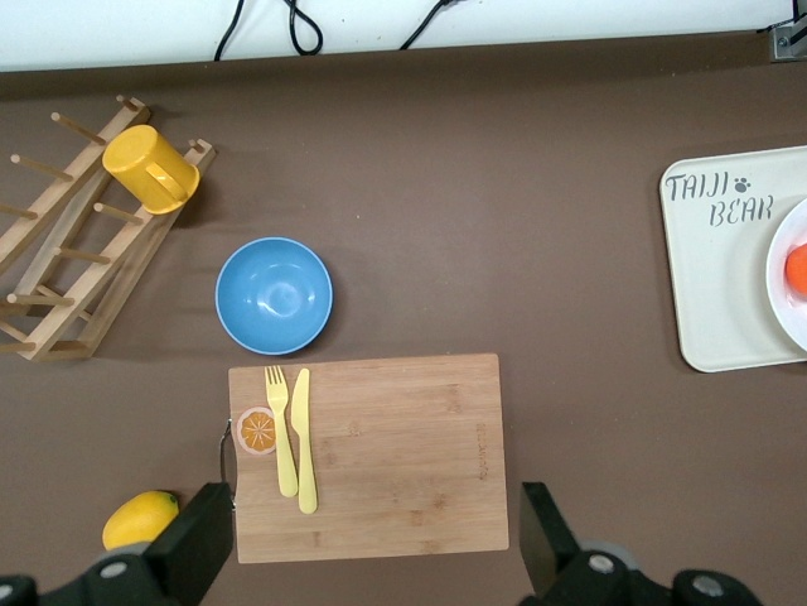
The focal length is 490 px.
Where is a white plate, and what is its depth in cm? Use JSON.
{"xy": [788, 303], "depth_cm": 60.7}
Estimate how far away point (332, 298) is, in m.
0.56
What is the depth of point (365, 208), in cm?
61.6
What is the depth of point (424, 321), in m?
0.61
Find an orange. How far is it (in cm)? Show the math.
Position in the image: (256, 423)
Edges: (255, 407), (255, 453)
Apparent size = 453 − 407 = 46 px
Physical size ≈ 5.6 cm
Depth = focal length × physical size ÷ apparent size = 490 × 5.6 ÷ 46 = 59.7 cm
